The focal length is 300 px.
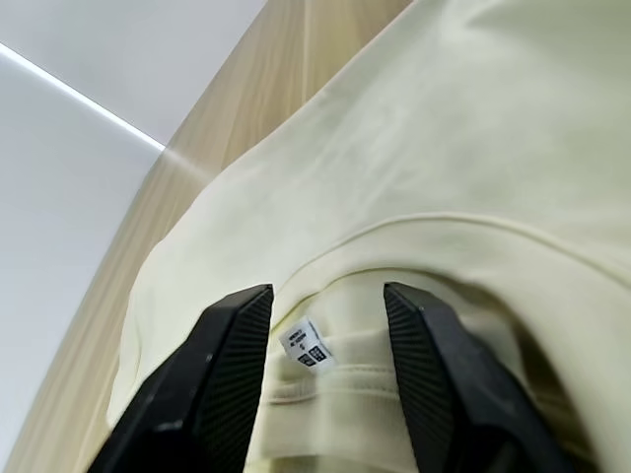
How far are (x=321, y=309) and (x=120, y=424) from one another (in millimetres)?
79

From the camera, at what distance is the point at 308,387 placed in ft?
0.353

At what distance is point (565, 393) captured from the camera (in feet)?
0.244

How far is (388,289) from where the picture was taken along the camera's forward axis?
8.7 cm

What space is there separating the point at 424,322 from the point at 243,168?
0.228 metres

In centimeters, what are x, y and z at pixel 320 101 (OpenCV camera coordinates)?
(0.0, -10.4, 20.1)

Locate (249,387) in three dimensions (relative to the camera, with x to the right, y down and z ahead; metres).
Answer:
(-0.018, 0.034, 0.078)

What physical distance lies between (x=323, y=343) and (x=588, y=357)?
0.076m

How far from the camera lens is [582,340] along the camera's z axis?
0.261ft

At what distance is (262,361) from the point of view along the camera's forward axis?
8.8 cm

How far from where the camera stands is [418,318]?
0.069m

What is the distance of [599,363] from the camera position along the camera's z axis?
0.076 meters

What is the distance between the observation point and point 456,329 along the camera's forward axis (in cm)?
6.5

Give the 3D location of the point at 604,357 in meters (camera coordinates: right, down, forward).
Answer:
(0.073, 0.026, 0.076)

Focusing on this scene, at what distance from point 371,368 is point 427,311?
0.036 meters

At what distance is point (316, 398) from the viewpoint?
10.4 centimetres
